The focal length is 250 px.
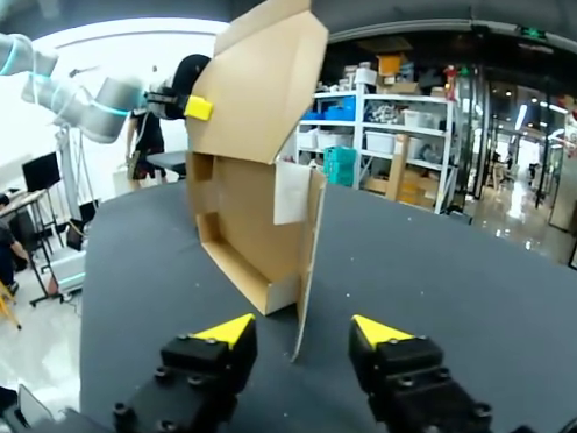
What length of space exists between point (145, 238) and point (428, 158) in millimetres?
2657

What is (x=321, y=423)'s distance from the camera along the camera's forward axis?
0.388ft

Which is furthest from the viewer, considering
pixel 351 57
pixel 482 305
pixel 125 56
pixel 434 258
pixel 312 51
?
pixel 351 57

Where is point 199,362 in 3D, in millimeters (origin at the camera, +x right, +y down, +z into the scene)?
(-29, 46, 64)

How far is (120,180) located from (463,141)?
388.4 centimetres

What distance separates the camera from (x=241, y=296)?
0.828ft

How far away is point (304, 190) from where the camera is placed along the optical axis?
0.187 meters

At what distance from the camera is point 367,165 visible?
305.3cm

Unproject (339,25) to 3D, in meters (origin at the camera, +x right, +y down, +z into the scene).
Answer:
(0.710, -2.883, 2.768)

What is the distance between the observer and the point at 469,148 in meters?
2.046

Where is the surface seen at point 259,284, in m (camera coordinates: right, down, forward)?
(-0.033, 0.078, 0.273)

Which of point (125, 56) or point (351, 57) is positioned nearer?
point (125, 56)

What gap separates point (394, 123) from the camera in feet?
8.018

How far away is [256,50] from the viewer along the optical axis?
20.4 cm

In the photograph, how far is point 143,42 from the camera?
2148 millimetres

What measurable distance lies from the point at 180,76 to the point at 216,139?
165 mm

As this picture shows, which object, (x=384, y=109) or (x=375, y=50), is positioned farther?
(x=375, y=50)

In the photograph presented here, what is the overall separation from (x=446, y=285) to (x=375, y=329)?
234 mm

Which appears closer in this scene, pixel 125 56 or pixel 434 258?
pixel 434 258

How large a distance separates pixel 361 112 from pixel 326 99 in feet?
2.787

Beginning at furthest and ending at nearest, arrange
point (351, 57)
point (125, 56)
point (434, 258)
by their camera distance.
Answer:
point (351, 57), point (125, 56), point (434, 258)

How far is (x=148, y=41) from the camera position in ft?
7.149

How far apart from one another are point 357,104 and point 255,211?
292.8 cm
